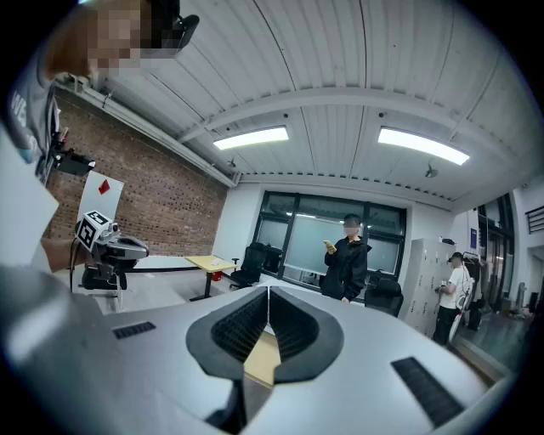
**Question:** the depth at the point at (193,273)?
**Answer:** Roughly 110.1 inches.

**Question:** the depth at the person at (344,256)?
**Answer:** Roughly 48.6 inches.

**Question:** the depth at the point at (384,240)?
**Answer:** Roughly 91.4 inches.

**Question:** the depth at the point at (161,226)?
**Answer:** Roughly 85.1 inches.

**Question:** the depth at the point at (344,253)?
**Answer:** Roughly 49.4 inches.

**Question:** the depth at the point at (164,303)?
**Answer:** Roughly 53.0 inches.

